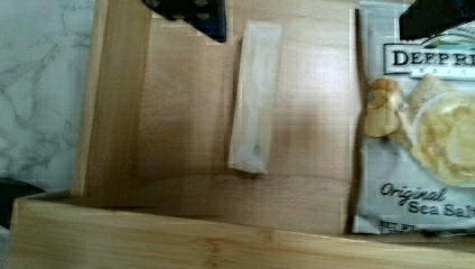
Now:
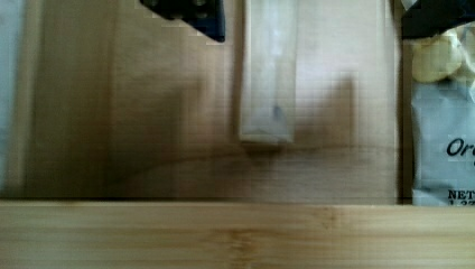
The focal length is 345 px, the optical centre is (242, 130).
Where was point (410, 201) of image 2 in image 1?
[352, 223]
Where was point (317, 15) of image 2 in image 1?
[300, 72]
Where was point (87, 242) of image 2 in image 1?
[122, 236]
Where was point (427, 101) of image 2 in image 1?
[371, 151]
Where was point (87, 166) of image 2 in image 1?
[120, 176]
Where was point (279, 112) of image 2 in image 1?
[258, 150]
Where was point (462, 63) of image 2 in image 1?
[398, 126]
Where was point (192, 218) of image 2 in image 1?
[184, 228]
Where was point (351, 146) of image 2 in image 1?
[315, 176]
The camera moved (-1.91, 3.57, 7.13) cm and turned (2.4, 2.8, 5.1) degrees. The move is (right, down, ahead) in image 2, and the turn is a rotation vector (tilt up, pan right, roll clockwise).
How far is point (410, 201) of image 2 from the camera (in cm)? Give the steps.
Same point in image 1: (352, 223)
Lens distortion: small
With the camera's turn undone = (352, 223) rotated by (-2.4, -2.8, -5.1) degrees = (343, 228)
Shift in x = 343 − 410 = -67 px
Pixels from centre = 343 − 242 = 101 px
Depth = (focal length × move right − pixels from centre × move ahead) ÷ shift = (345 × (-1.91) − 101 × 7.13) ÷ (-67) = (-658.95 − 720.13) ÷ (-67) = -1379.08 ÷ (-67) = 20.6 cm
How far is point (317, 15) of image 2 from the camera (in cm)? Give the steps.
Same point in image 1: (300, 72)
Lens distortion: small
With the camera's turn undone = (300, 72) rotated by (-2.4, -2.8, -5.1) degrees = (278, 83)
Shift in y = 83 − 15 = 68 px
Pixels from centre = 83 − 130 = -47 px
Depth = (focal length × move down − pixels from centre × move ahead) ÷ shift = (345 × 3.57 − (-47) × 7.13) ÷ 68 = (1231.65 − (-335.11)) ÷ 68 = 1566.76 ÷ 68 = 23.0 cm
